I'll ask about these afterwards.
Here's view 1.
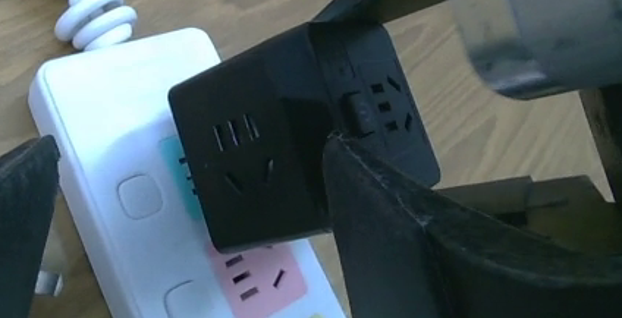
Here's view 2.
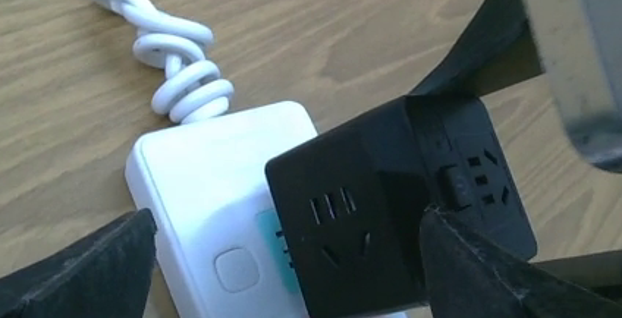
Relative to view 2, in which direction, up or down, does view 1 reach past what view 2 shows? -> Down.
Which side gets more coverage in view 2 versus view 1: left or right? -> Left.
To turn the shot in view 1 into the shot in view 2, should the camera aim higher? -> Yes.
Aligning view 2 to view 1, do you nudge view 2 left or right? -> Left.
